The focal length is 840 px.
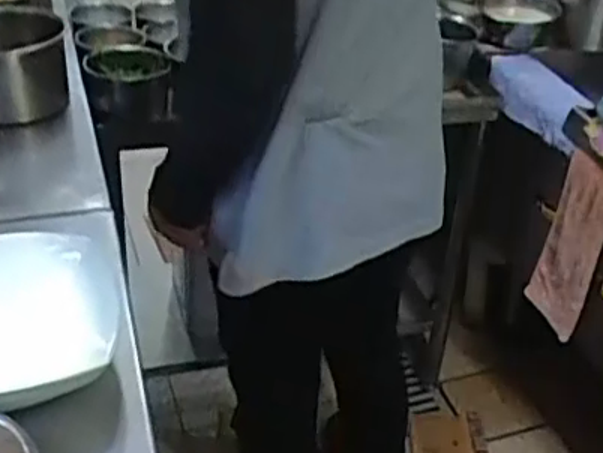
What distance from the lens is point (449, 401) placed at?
6.221 feet

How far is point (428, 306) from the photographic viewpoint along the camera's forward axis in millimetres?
1966

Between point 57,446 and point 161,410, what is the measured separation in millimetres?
1173

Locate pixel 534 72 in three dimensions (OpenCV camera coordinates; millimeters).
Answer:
(452, -298, 1605)

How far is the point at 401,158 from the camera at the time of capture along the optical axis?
103.4cm

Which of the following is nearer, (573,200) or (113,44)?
(573,200)

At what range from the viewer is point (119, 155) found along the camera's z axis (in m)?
1.472

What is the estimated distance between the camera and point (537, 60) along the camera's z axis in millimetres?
1623

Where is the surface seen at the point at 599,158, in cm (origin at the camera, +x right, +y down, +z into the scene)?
(47.1, -10.8, 130.5)

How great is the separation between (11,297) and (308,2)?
0.827 m

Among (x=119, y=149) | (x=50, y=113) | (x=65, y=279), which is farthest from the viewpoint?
(x=119, y=149)

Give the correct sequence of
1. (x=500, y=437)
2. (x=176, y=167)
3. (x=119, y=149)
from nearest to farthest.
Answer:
(x=176, y=167)
(x=119, y=149)
(x=500, y=437)

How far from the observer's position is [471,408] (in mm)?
1876

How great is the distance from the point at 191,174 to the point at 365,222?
224 mm

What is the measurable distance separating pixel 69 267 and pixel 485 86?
41.28 inches

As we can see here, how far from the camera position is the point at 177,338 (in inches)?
68.54

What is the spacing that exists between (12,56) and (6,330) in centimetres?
53.0

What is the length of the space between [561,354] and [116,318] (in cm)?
135.1

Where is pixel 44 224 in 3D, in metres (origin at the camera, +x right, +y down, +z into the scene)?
(-0.311, -0.003, 1.030)

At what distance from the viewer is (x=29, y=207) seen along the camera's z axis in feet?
3.407

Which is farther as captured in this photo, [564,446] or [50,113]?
[564,446]

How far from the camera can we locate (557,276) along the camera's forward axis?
1.467m
